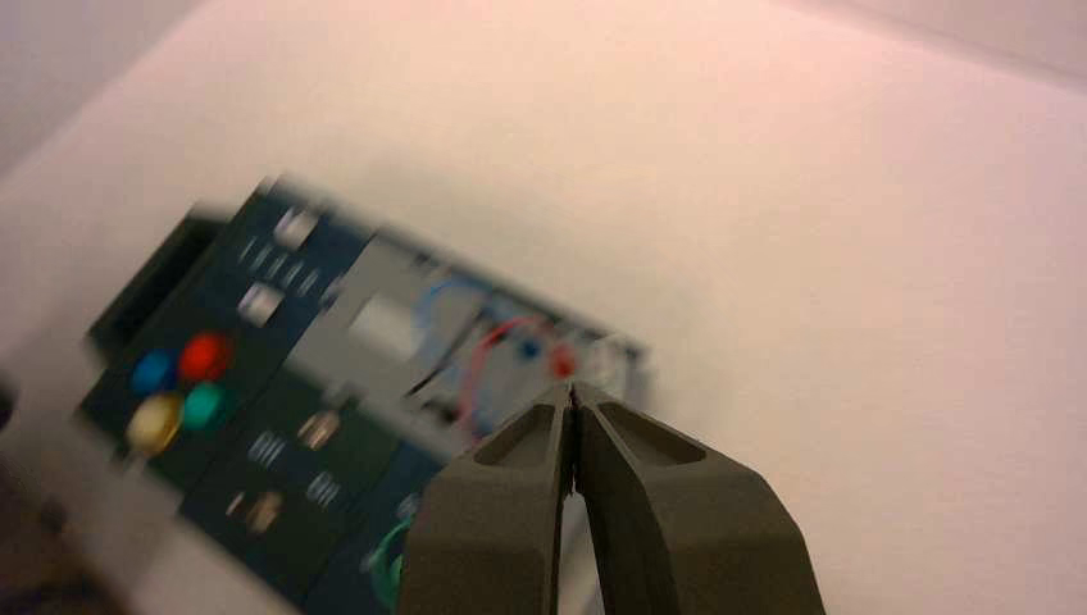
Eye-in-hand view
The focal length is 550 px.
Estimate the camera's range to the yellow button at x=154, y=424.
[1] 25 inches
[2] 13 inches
2
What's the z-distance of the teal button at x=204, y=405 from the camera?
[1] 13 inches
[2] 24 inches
1
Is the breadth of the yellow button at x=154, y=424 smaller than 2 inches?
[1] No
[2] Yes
2
